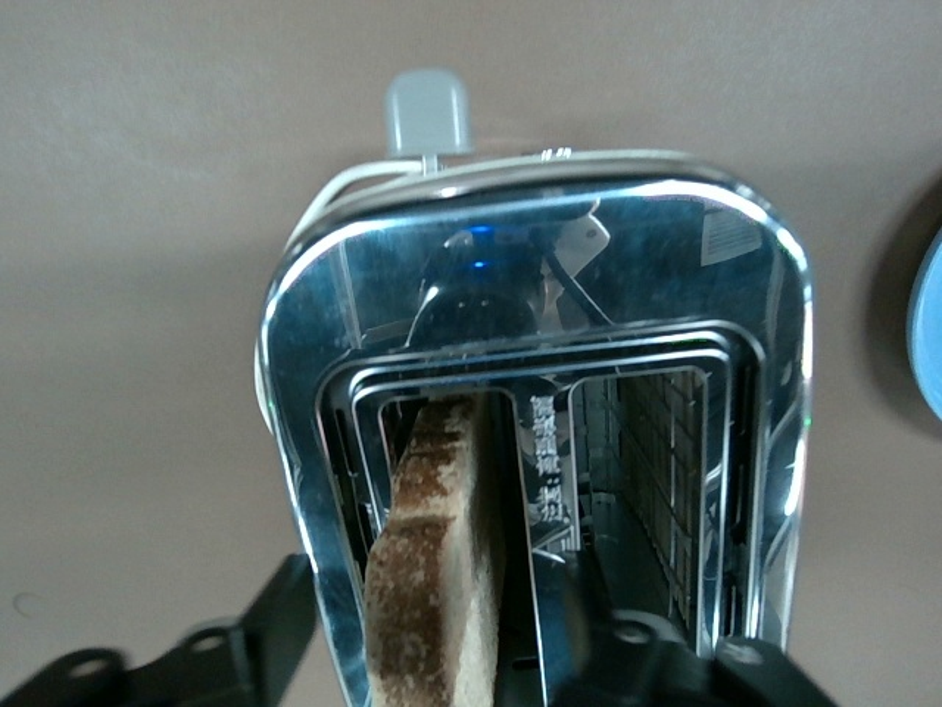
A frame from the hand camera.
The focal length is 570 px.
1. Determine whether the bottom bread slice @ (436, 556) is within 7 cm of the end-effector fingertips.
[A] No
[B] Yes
B
